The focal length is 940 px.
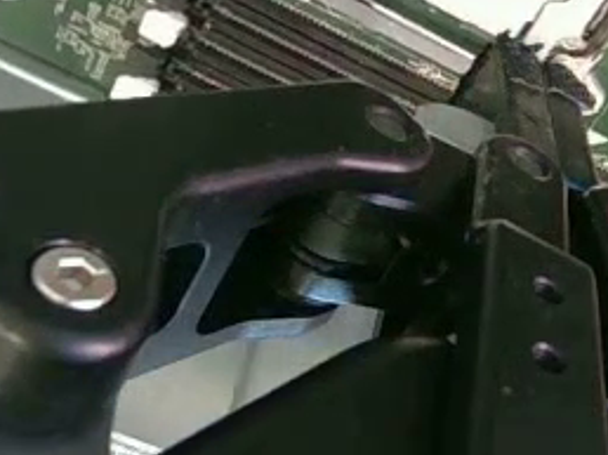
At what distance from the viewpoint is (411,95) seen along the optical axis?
0.245 meters

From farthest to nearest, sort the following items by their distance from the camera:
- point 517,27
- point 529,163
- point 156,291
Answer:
point 517,27
point 529,163
point 156,291

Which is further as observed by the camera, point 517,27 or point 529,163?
point 517,27

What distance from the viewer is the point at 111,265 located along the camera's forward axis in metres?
0.076

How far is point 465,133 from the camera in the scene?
12.9 centimetres

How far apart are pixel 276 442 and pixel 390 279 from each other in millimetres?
43

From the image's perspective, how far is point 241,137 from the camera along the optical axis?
0.096m

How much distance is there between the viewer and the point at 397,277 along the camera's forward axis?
0.111 metres

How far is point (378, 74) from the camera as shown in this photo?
0.244m

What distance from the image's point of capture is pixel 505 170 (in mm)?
113

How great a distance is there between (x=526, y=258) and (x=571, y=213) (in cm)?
3.2

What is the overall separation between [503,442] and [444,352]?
0.018 meters

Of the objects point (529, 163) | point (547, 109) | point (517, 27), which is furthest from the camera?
point (517, 27)

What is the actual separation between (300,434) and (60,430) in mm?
18

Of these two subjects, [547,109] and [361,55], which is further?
[361,55]

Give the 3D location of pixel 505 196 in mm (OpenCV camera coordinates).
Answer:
(24, -4, 108)

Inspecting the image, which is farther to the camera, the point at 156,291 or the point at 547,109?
the point at 547,109

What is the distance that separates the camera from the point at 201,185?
8.8cm

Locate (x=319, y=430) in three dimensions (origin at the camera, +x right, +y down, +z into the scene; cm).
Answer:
(0.1, 1.6, 7.5)

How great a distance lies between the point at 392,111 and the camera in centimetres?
11.3

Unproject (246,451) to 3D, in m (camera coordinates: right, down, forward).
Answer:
(-0.004, 0.016, 0.070)

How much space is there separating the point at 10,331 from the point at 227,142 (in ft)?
0.108

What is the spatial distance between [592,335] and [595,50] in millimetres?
159
